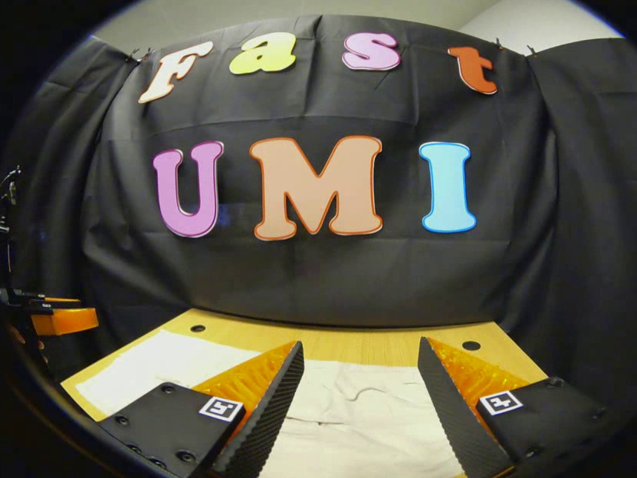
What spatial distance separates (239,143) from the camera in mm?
628

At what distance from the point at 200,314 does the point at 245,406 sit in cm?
85.8

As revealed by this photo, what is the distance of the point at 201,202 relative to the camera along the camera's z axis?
66.2 cm

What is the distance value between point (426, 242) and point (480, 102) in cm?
58.3

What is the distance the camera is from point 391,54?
1.868ft

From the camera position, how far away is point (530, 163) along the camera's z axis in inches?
21.58

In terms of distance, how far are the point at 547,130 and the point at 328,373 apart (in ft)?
3.891

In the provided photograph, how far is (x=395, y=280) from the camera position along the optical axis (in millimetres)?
655

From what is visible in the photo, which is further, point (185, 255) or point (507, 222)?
point (185, 255)

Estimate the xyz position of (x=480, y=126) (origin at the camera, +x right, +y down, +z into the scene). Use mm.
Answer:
(490, -407, 575)

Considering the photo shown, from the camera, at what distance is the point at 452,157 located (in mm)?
591

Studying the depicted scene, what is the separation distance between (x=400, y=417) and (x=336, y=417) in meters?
0.124

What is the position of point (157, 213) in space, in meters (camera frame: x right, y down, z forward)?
(-0.540, -0.092, 0.688)

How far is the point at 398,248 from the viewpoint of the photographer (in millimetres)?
646

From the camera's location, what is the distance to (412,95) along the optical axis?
58.0cm

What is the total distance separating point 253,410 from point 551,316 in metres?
0.978

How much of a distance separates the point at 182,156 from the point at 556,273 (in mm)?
1306

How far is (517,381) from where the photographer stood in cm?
6.6

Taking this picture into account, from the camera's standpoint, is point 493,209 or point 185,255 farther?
point 185,255

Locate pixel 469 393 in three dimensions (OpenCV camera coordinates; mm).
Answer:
(60, 76, 70)
